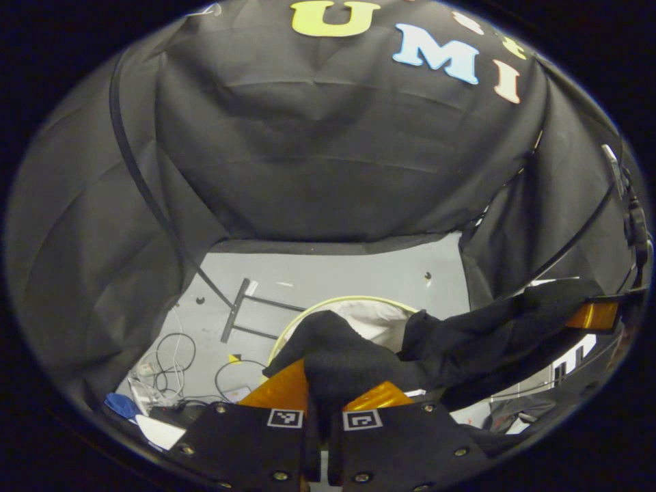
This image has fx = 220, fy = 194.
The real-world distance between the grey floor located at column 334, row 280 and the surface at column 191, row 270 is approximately 26.0 inches.
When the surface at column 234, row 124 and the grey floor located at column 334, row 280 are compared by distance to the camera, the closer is the surface at column 234, row 124.
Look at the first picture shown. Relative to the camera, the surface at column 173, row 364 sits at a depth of 23.1 inches.
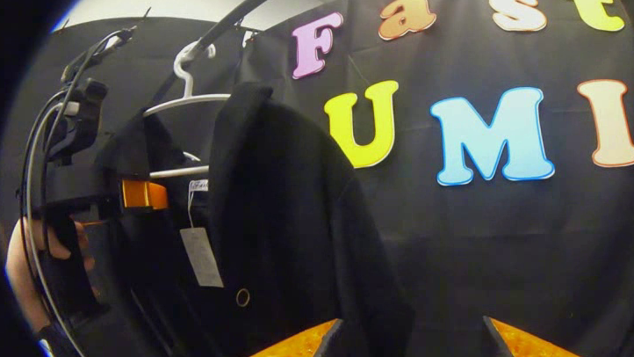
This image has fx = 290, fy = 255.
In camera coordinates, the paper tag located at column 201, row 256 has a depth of 13.4 inches.
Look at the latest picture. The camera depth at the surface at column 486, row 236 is 26.1 inches.
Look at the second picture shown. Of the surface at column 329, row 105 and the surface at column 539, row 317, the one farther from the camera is the surface at column 329, row 105.
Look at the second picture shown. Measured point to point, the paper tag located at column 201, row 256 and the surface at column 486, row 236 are 27.8 inches apart.
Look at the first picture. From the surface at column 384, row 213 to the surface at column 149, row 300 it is 43.4 inches.
